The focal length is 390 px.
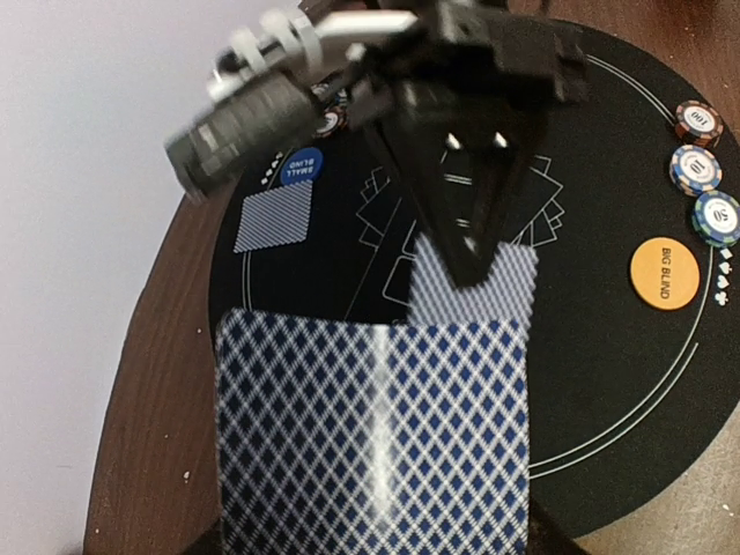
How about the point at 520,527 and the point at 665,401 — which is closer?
the point at 520,527

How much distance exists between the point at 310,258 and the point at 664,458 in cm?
29.4

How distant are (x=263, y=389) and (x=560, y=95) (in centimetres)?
12.0

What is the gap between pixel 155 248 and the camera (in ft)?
1.406

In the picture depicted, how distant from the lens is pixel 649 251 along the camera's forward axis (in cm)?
21.1

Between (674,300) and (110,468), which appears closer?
(674,300)

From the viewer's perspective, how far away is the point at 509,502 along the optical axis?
6.2 cm

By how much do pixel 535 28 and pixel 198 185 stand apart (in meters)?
0.112

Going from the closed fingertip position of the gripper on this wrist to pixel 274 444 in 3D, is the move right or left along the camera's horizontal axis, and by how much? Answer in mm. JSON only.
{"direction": "left", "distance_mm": 19}

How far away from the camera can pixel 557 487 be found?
191 millimetres

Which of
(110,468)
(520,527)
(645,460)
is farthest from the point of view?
(110,468)

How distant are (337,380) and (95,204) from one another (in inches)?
17.29

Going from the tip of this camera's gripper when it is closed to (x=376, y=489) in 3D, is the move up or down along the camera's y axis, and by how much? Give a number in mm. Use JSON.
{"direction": "up", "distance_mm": 18}

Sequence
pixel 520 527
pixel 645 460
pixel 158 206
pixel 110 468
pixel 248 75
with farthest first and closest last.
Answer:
pixel 158 206
pixel 110 468
pixel 645 460
pixel 248 75
pixel 520 527

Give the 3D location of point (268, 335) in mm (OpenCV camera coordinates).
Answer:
(-20, 8, 67)

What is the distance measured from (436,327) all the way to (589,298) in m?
0.191

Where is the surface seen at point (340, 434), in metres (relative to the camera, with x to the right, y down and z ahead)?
(-0.007, 0.025, 0.064)

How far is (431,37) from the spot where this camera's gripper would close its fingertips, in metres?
0.125

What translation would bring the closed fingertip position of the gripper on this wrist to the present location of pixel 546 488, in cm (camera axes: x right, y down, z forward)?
(9.6, 6.4, 10.0)

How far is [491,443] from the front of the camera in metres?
0.066

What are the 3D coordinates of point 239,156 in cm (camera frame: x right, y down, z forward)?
(-4.1, -3.9, 10.5)

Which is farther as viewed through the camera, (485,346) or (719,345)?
(719,345)

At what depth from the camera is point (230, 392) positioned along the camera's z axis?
0.062 m

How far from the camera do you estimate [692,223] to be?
0.667 ft

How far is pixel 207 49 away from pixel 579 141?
48.0 centimetres

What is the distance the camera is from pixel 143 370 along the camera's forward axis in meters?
0.366

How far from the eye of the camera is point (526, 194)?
261 millimetres
